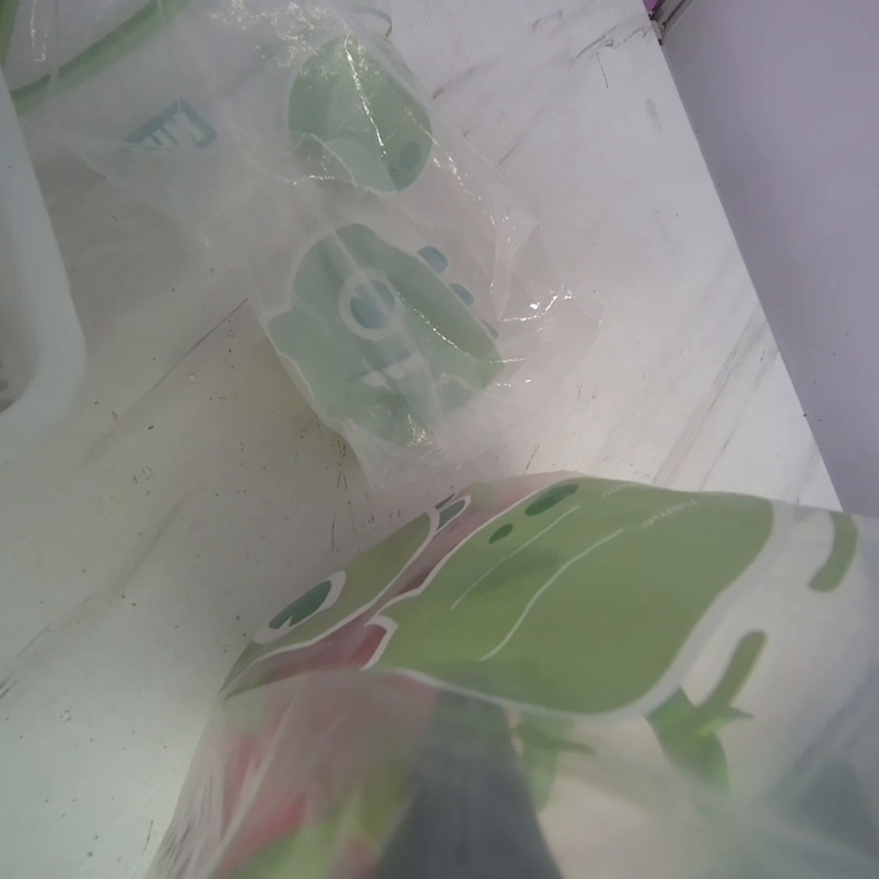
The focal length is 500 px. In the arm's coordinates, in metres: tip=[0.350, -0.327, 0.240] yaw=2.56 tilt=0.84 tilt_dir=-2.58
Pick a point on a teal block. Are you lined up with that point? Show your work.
Teal block: pixel (171, 125)
Going straight down, the gripper lands at: (312, 629)
Error right in the picture ≈ -0.108 m
Error up in the picture ≈ 0.277 m
Picture right, in the arm's axes = (cos(yaw), sin(yaw)) = (cos(2.56), sin(2.56)) = (-0.836, 0.549)
Picture up, in the arm's axes = (-sin(yaw), cos(yaw)) = (-0.549, -0.836)
Move = error right * picture right + error up * picture up = -0.108 * (-0.836, 0.549) + 0.277 * (-0.549, -0.836) = (-0.062, -0.291) m
Goal = tip + move = (0.350, -0.327) + (-0.062, -0.291) = (0.288, -0.618) m
Length of the move = sqrt((-0.062)^2 + (-0.291)^2) = 0.298 m
Lined up (within 0.02 m)? 0.298 >= 0.02, so no
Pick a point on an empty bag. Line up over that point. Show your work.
Empty bag: pixel (380, 305)
Going straight down, the gripper lands at: (312, 629)
Error right in the picture ≈ 0.028 m
Error up in the picture ≈ 0.197 m
Picture right, in the arm's axes = (cos(yaw), sin(yaw)) = (cos(2.56), sin(2.56)) = (-0.836, 0.549)
Picture up, in the arm's axes = (-sin(yaw), cos(yaw)) = (-0.549, -0.836)
Move = error right * picture right + error up * picture up = 0.028 * (-0.836, 0.549) + 0.197 * (-0.549, -0.836) = (-0.132, -0.149) m
Goal = tip + move = (0.350, -0.327) + (-0.132, -0.149) = (0.218, -0.476) m
Length of the move = sqrt((-0.132)^2 + (-0.149)^2) = 0.199 m
Lined up before moving (within 0.02 m)? 0.199 >= 0.02, so no
